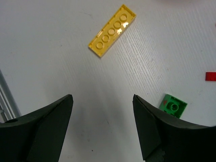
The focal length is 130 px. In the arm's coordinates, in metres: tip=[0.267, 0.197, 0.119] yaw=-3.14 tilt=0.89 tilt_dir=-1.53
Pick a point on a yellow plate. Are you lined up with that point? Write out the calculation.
Yellow plate: pixel (112, 30)
Spot straight below the gripper: (107, 91)
Gap right in the picture ≈ 0.008 m
Gap up in the picture ≈ 0.110 m
Picture right, in the arm's axes = (cos(yaw), sin(yaw)) = (cos(-3.14), sin(-3.14)) = (-1.000, -0.002)
Picture up, in the arm's axes = (-sin(yaw), cos(yaw)) = (0.002, -1.000)
Move = gap right × picture right + gap up × picture up = 0.008 × (-1.000, -0.002) + 0.110 × (0.002, -1.000) = (-0.008, -0.110) m
Goal = tip + move = (0.267, 0.197) + (-0.008, -0.110) = (0.259, 0.087) m
Distance to move = √((-0.008)² + (-0.110)²) = 0.110 m
Lined up (within 0.02 m)? 0.110 ≥ 0.02, so no
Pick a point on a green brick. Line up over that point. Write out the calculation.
Green brick: pixel (174, 105)
Spot straight below the gripper: (107, 91)
Gap right in the picture ≈ 0.118 m
Gap up in the picture ≈ -0.022 m
Picture right, in the arm's axes = (cos(yaw), sin(yaw)) = (cos(-3.14), sin(-3.14)) = (-1.000, -0.002)
Picture up, in the arm's axes = (-sin(yaw), cos(yaw)) = (0.002, -1.000)
Move = gap right × picture right + gap up × picture up = 0.118 × (-1.000, -0.002) + (-0.022) × (0.002, -1.000) = (-0.118, 0.022) m
Goal = tip + move = (0.267, 0.197) + (-0.118, 0.022) = (0.149, 0.219) m
Distance to move = √((-0.118)² + 0.022²) = 0.120 m
Lined up before moving (within 0.02 m)? 0.120 ≥ 0.02, so no
